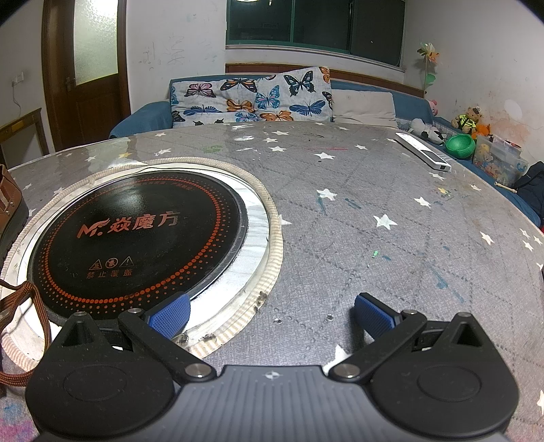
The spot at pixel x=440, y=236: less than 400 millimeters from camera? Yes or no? yes
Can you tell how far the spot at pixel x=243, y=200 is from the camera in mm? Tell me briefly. Roughly 257 millimeters.
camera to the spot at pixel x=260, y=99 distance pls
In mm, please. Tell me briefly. It's roughly 1577 millimeters from the lens.
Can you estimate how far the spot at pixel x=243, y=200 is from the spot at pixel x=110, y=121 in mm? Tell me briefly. My estimate is 2367 millimeters.
